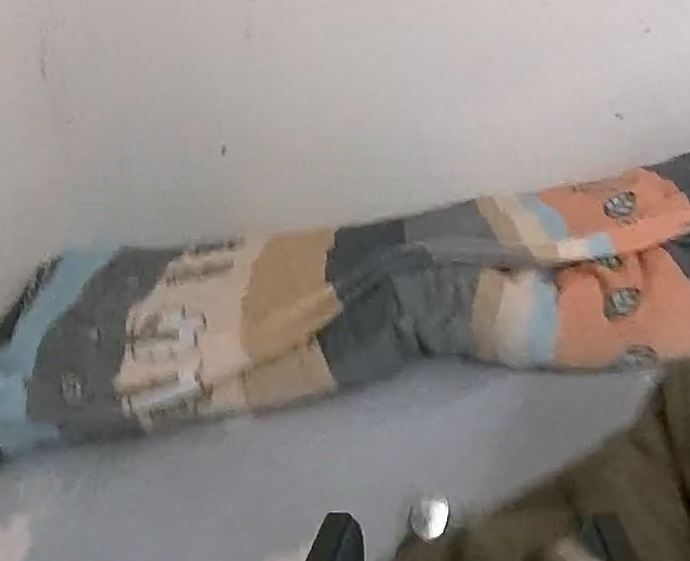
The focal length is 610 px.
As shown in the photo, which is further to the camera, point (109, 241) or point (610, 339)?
point (109, 241)

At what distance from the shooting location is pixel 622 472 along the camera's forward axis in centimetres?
33.0

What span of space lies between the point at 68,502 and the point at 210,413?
21.1 centimetres

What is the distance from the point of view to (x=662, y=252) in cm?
65.7

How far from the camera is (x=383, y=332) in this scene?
70.0 cm

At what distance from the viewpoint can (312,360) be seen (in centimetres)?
69.8

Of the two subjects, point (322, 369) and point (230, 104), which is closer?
point (322, 369)

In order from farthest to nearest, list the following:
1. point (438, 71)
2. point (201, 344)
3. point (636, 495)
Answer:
point (438, 71) > point (201, 344) > point (636, 495)

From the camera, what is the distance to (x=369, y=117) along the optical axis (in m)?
1.084

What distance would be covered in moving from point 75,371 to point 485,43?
0.831 meters

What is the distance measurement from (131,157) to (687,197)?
0.999 metres

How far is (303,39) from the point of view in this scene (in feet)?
3.456

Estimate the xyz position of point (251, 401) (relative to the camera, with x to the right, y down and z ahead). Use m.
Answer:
(-0.114, 0.139, 0.715)

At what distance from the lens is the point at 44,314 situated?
876 millimetres

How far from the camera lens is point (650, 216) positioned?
708 millimetres

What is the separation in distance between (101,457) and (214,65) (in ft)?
2.375

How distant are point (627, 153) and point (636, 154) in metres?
0.018

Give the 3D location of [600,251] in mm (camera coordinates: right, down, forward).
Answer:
(298, -39, 678)

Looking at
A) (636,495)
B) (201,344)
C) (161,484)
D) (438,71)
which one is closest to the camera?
(636,495)

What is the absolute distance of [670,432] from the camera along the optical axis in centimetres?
33.1

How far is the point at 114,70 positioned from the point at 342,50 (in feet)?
1.509

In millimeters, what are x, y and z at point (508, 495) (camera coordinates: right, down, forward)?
(137, 184, 489)

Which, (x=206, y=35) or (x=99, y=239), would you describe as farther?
(x=99, y=239)
